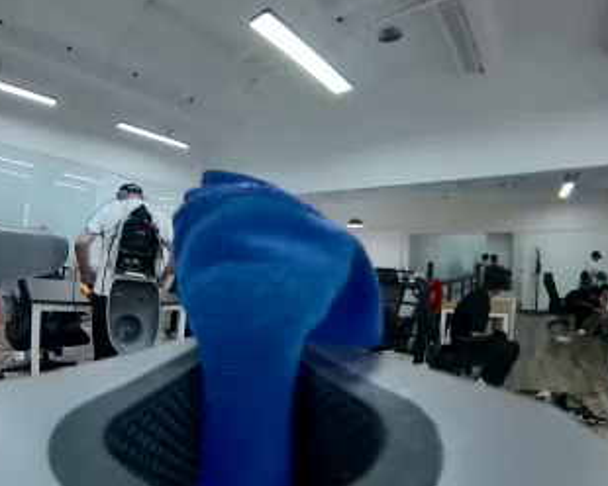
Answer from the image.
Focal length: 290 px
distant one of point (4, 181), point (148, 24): point (4, 181)
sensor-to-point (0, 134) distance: 2.87 m
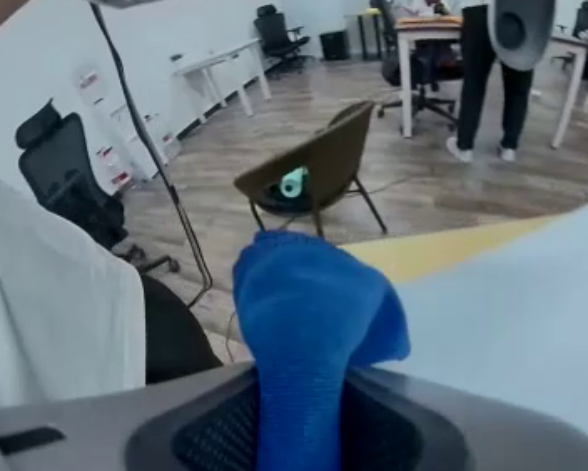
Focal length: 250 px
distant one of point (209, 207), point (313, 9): point (313, 9)
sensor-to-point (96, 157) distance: 2.06 m
